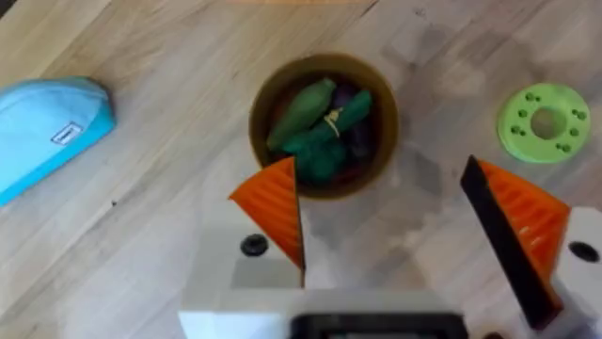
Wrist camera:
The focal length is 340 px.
true length of the dark-green toy vegetable near (310, 103): 0.090 m
the dark-green toy vegetable near (310, 103) range from camera: 0.335 m
the dark-green toy vegetable near (310, 103) width (real): 0.028 m
